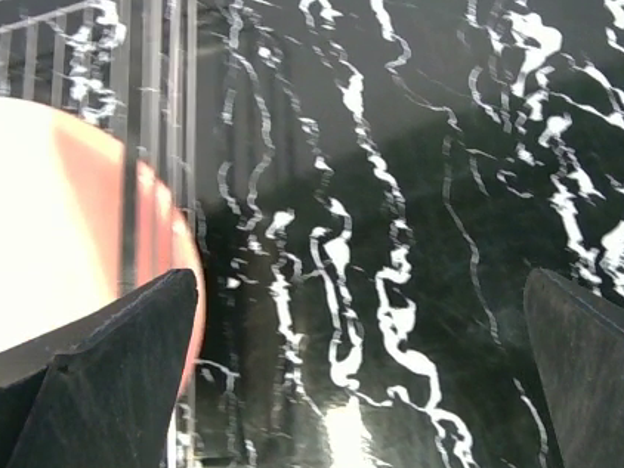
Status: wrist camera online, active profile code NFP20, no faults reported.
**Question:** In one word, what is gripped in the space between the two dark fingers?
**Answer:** Nothing

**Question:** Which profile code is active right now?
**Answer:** NFP20

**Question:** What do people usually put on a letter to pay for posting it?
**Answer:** A postage stamp

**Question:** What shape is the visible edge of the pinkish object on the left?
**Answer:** Its visible edge is a smooth, rounded curve.

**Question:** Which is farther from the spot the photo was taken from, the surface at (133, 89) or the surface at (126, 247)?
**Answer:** The surface at (133, 89).

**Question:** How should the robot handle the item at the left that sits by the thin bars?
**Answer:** Grip it gently by its rim and ease it clear of the bars without knocking them.

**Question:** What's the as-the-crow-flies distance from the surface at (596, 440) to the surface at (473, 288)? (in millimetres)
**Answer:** Approximately 246 mm.

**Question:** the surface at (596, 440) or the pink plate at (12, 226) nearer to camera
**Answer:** The surface at (596, 440).

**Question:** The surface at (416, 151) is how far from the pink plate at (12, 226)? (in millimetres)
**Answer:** Approximately 237 mm.

